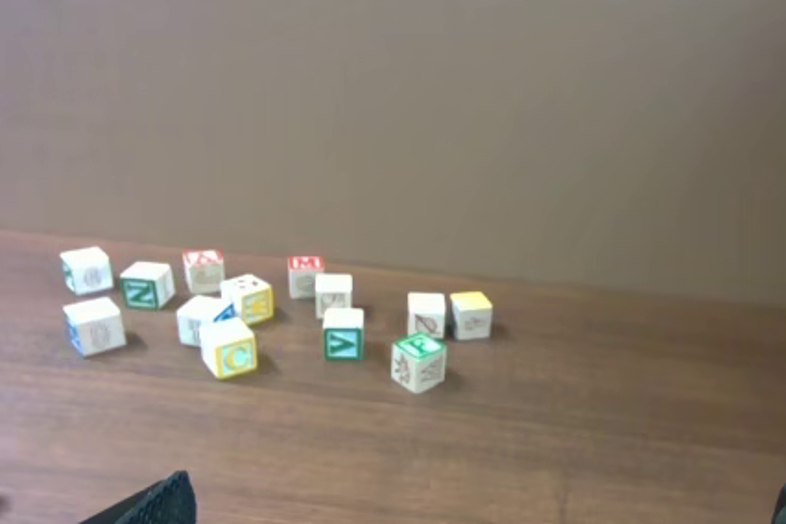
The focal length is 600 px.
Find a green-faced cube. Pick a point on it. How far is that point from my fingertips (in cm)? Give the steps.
Where the fingertips would meet: at (481, 512), depth ≈ 9.5 cm
Green-faced cube: at (417, 357), depth ≈ 42.8 cm
Forward = object depth - fingertip depth = 42.8 - 9.5 = 33.3 cm
Right of the fingertips ≈ -4.6 cm
Down from the fingertips ≈ 1.1 cm
Total distance = sqrt(forward^2 + right^2 + down^2) = sqrt(33.3^2 + (-4.6)^2 + 1.1^2) = 33.6 cm
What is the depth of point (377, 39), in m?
0.545
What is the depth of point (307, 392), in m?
0.426
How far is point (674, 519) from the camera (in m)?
0.350
